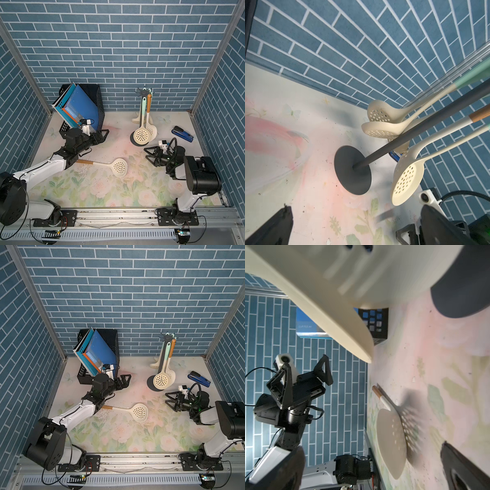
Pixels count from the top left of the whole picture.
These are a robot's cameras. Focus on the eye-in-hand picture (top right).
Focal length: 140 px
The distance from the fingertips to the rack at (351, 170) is 11.9 inches.
